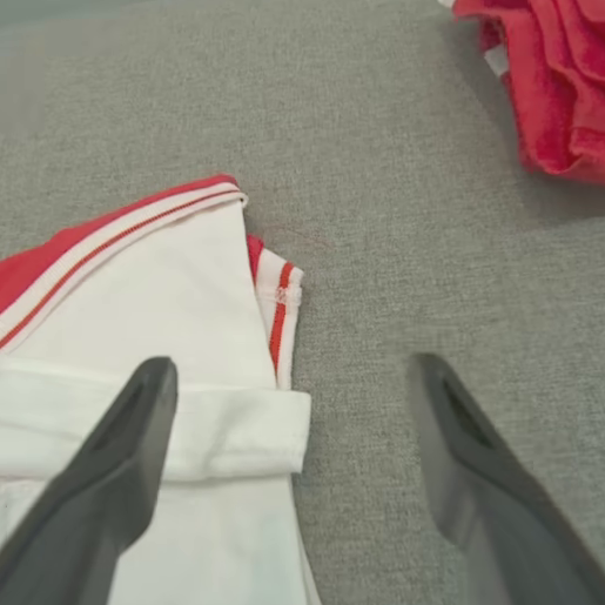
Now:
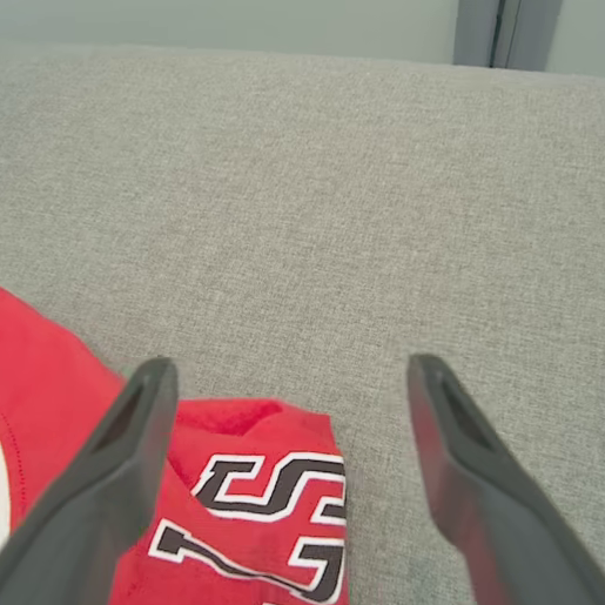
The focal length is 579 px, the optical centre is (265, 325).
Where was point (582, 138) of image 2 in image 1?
[205, 19]
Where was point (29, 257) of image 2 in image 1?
out of view
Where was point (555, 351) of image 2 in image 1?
[173, 178]
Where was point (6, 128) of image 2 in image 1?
out of view
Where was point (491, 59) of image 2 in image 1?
hidden
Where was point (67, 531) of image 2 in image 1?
on the gripper
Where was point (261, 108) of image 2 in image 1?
out of view
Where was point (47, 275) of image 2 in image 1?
out of view
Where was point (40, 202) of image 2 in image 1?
out of view
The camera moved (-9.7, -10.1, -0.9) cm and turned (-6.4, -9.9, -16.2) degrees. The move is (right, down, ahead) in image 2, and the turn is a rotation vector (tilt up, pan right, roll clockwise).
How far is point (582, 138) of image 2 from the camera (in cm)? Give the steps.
In image 1: (205, 19)
Lens distortion: small
Without the rotation = (205, 19) rotated by (6.4, 9.9, 16.2) degrees = (408, -63)
Parallax in y = -63 − 138 = -201 px
Pixels from centre = -63 − 325 = -388 px
Depth = (focal length × move down − pixels from centre × move ahead) ÷ parallax = (579 × (-10.1) − (-388) × (-0.9)) ÷ (-201) = (-5847.9 − 349.2) ÷ (-201) = -6197.1 ÷ (-201) = 30.8 cm
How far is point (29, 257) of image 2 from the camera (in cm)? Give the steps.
In image 1: out of view, so can't triangulate
Estimated depth ≈ 31.9 cm
